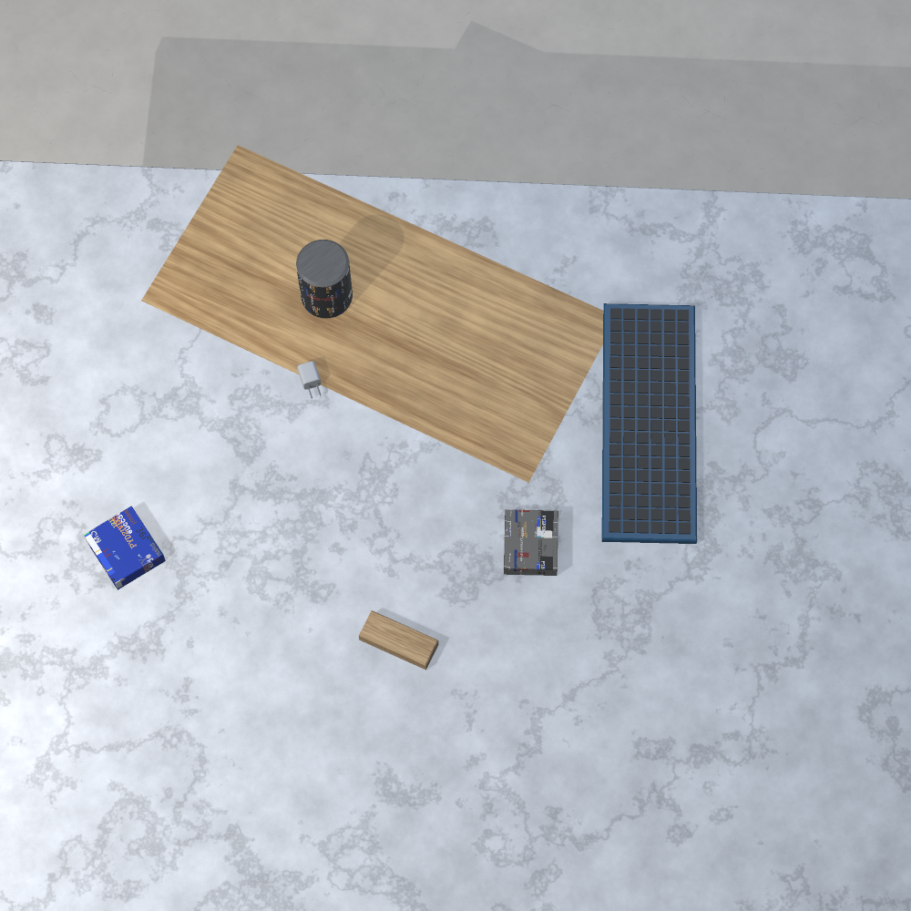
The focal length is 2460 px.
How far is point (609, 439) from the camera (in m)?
3.430
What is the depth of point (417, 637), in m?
3.315
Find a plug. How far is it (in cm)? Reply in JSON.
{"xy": [309, 375], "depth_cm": 345.9}
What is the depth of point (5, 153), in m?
4.348
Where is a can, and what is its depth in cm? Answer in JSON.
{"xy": [324, 279], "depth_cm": 342.0}
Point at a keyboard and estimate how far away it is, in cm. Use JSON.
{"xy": [649, 424], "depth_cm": 343.8}
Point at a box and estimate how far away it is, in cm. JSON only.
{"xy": [530, 542], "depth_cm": 335.9}
